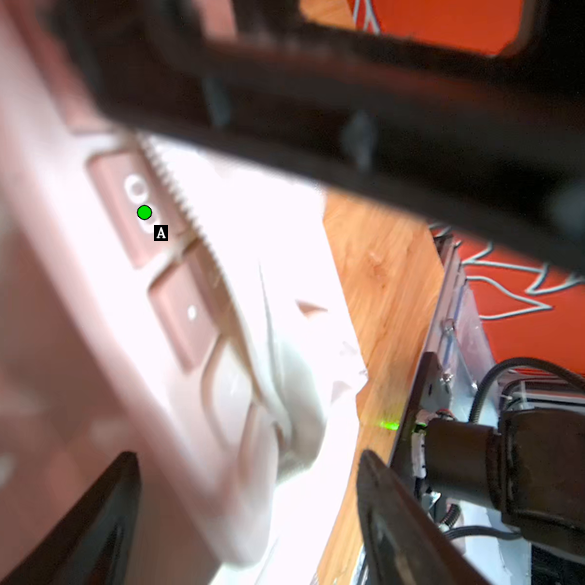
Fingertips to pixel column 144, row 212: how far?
Approx. 7.3 cm
